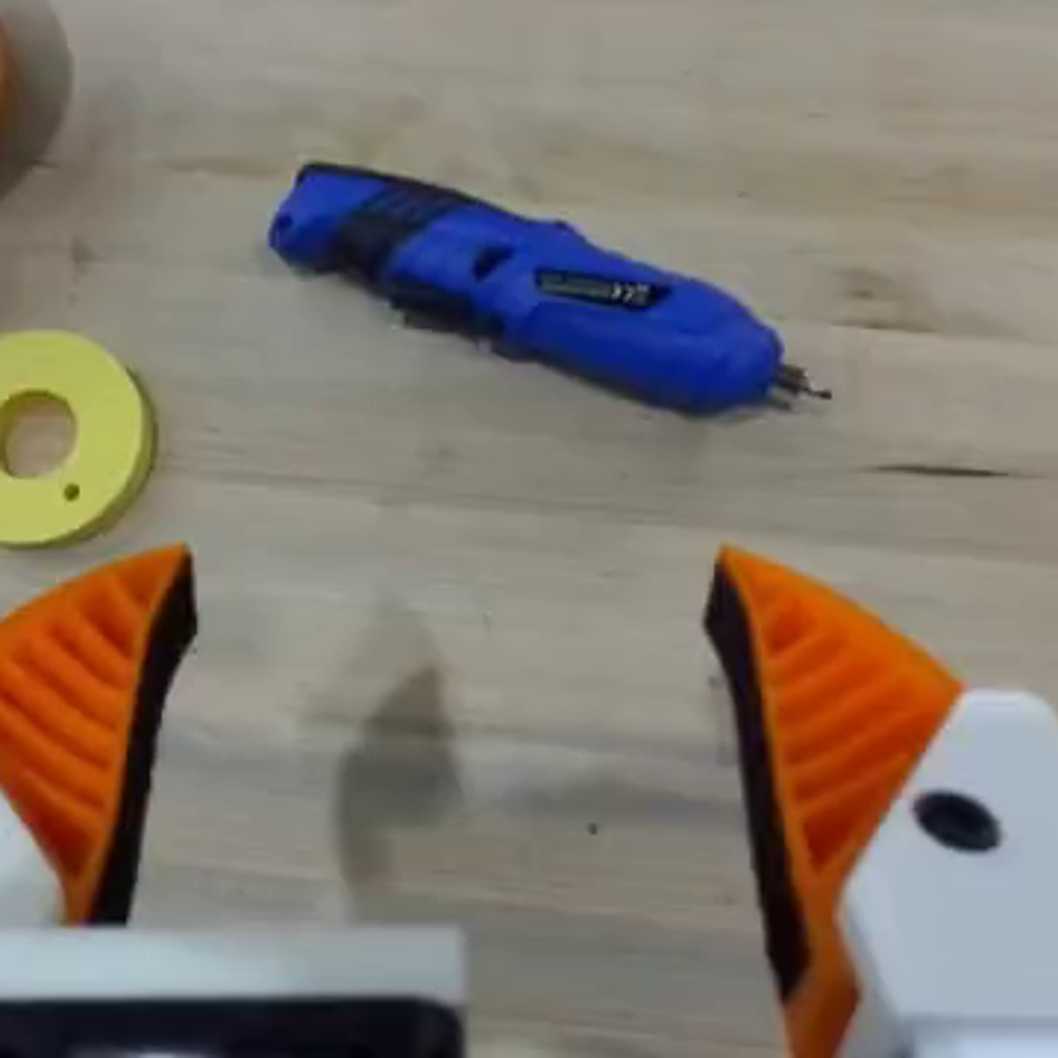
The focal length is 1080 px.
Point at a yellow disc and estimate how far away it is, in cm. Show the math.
Position in the image: (60, 504)
Endpoints: (36, 333), (36, 545)
Apparent span = 545 - 333 = 212 px
Physical span ~ 8.8 cm
Depth = focal length * physical span / apparent span = 1080 * 8.8 / 212 = 44.8 cm
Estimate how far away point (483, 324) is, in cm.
42.3
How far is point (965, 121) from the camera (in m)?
0.463
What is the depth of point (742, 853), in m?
0.396
